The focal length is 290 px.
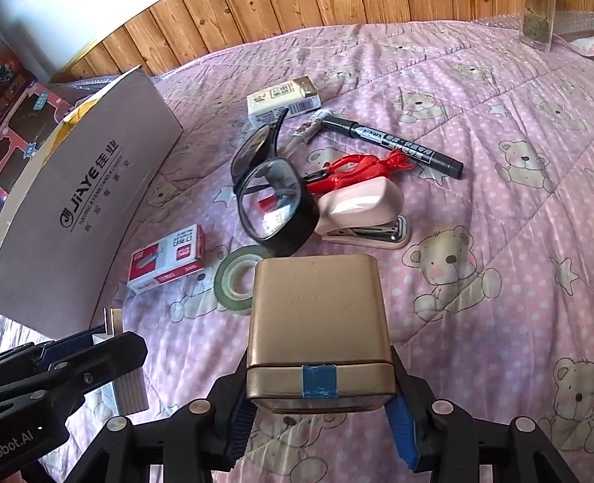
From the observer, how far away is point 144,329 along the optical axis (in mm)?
201

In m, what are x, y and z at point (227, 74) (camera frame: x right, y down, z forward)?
(-0.128, -0.300, 0.449)

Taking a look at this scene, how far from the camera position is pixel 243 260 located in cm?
20.0

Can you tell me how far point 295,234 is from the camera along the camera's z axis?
170mm

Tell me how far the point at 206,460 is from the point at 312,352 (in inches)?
1.81

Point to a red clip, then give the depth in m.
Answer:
(359, 166), 0.211 m

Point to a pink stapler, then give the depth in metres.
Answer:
(361, 211), 0.160 metres

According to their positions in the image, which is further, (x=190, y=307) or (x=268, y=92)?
(x=268, y=92)

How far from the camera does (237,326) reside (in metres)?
0.180

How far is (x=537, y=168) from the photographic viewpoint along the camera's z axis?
0.578ft

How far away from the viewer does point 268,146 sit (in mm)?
219

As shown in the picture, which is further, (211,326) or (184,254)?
(184,254)

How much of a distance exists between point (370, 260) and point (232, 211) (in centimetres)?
15.9

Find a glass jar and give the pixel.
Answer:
(538,4)

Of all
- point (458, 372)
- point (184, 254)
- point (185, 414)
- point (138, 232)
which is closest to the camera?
point (185, 414)

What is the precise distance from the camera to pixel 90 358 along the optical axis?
0.319 feet

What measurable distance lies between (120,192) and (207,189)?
0.106 metres

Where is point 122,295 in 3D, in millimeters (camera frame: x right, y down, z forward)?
(-159, 44, 226)

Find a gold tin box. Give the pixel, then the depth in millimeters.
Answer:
(318, 325), 90 millimeters

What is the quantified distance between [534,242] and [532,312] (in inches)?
2.04

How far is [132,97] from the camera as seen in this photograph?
0.879 feet
